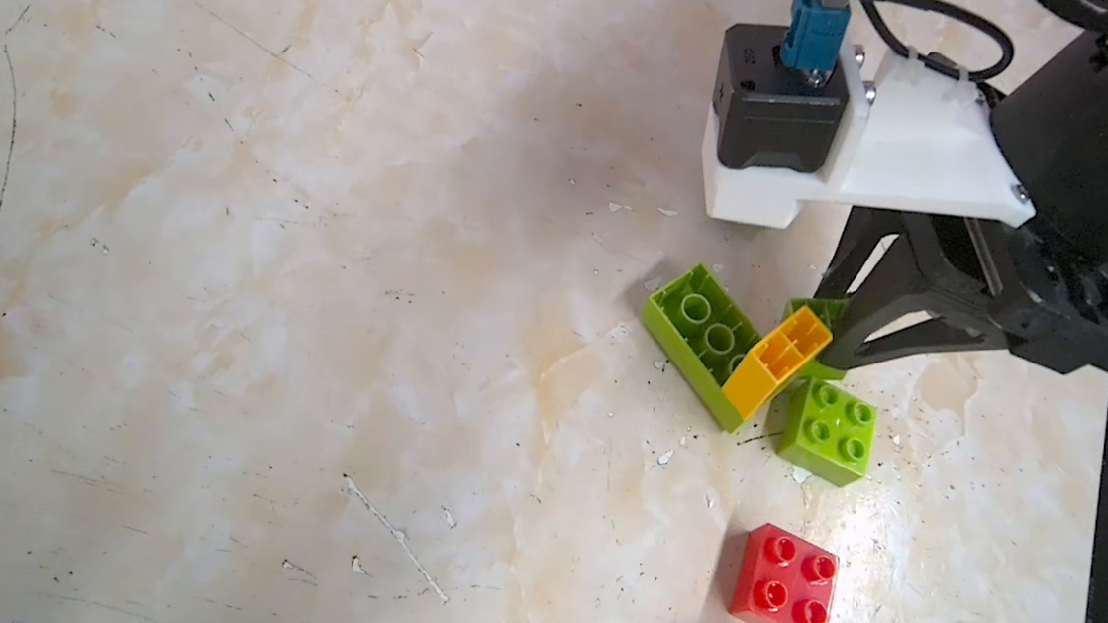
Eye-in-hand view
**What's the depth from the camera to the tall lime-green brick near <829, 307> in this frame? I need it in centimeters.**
Estimated at 27 centimeters.

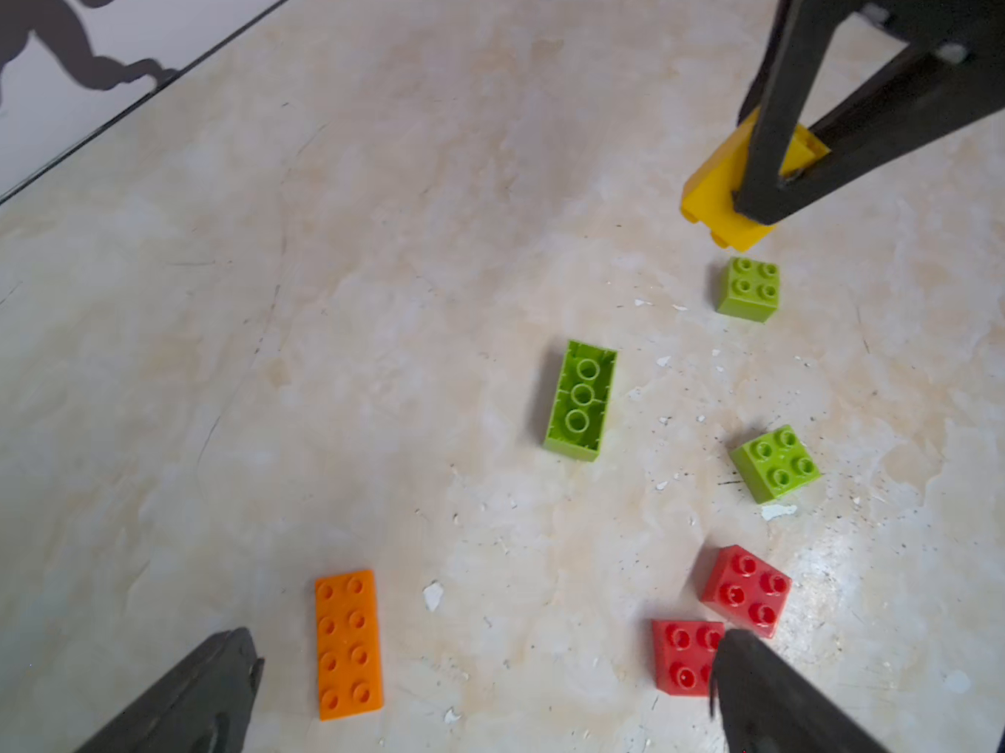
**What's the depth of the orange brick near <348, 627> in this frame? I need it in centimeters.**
Estimated at 26 centimeters.

